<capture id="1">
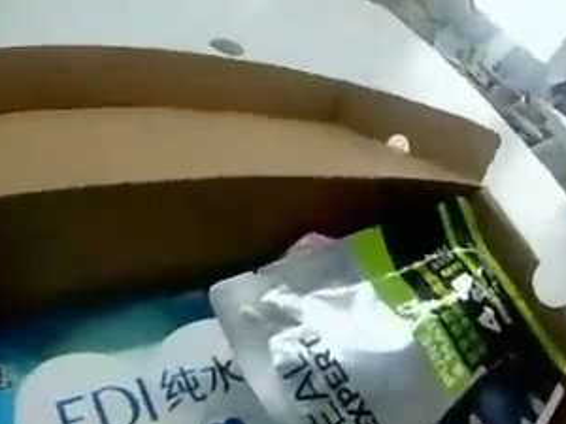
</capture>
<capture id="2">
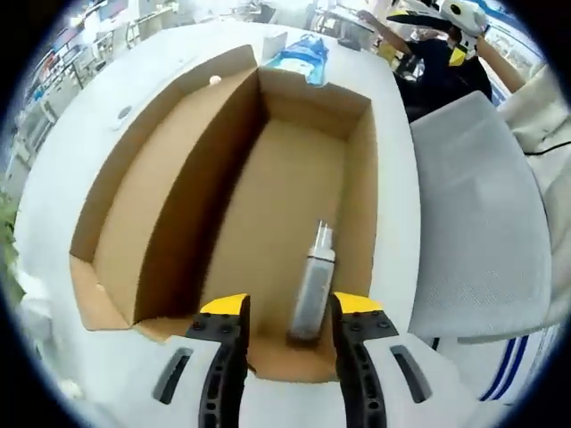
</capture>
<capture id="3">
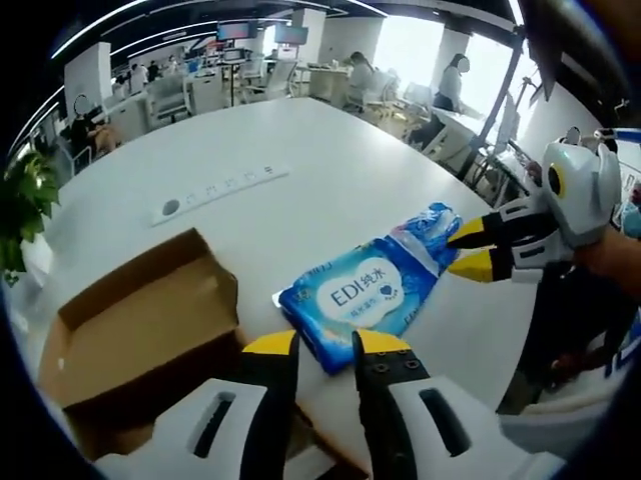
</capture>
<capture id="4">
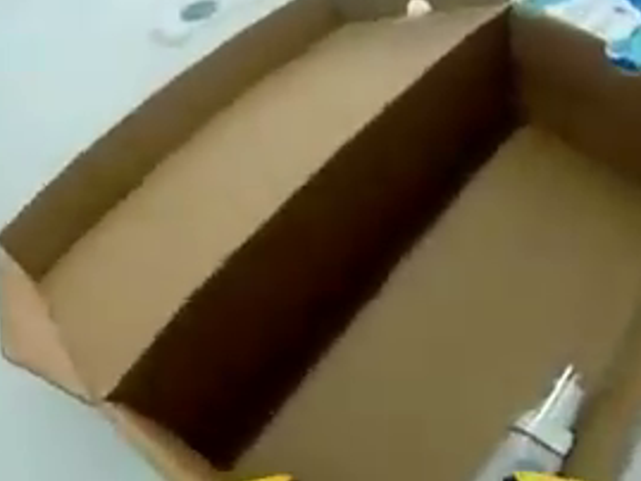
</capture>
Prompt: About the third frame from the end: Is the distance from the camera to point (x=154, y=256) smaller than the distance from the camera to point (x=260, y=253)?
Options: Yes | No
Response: Yes

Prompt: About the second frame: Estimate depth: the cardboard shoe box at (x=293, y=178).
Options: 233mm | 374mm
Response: 233mm

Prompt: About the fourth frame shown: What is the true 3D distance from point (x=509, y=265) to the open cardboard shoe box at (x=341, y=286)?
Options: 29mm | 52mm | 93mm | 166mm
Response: 93mm

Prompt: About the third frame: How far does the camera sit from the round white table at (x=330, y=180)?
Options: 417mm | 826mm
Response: 417mm

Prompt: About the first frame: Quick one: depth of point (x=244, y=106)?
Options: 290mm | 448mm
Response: 290mm

